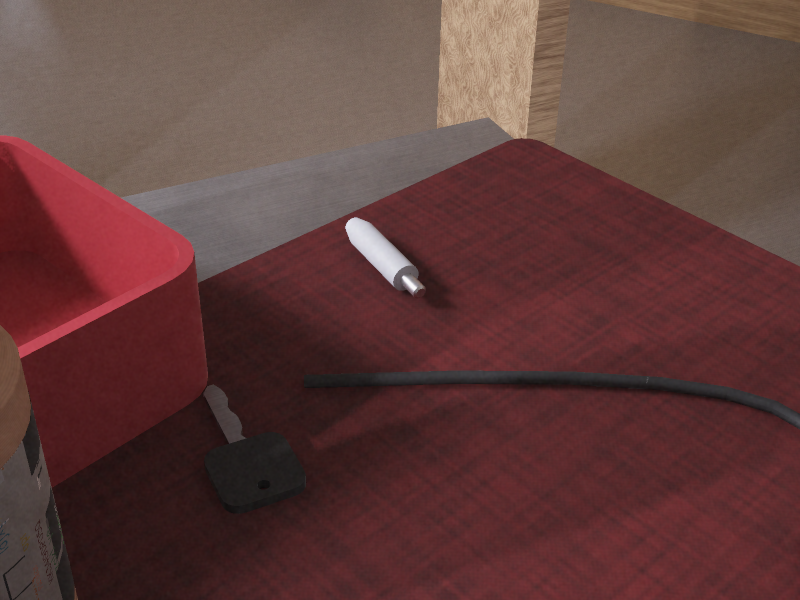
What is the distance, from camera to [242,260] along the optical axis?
443 millimetres

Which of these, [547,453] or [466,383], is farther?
[466,383]

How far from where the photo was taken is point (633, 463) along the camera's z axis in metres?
0.353

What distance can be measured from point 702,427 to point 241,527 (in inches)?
6.00

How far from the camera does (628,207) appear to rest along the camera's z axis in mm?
477

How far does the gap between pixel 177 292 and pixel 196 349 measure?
0.089 ft

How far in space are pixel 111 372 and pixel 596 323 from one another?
17.5 cm

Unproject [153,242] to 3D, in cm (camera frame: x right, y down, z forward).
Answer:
(-8.1, -1.9, 36.7)

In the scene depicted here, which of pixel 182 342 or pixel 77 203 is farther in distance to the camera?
pixel 77 203

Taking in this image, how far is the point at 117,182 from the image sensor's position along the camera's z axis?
2.175 meters

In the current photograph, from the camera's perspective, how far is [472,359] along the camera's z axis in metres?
0.393

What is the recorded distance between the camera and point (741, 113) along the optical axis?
8.050 ft

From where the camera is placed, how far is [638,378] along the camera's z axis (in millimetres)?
379

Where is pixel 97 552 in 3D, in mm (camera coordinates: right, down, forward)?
(-86, 72, 320)

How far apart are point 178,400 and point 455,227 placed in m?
0.149

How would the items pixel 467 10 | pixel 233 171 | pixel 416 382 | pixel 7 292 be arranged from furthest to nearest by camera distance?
pixel 233 171, pixel 467 10, pixel 7 292, pixel 416 382

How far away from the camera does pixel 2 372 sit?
0.783ft
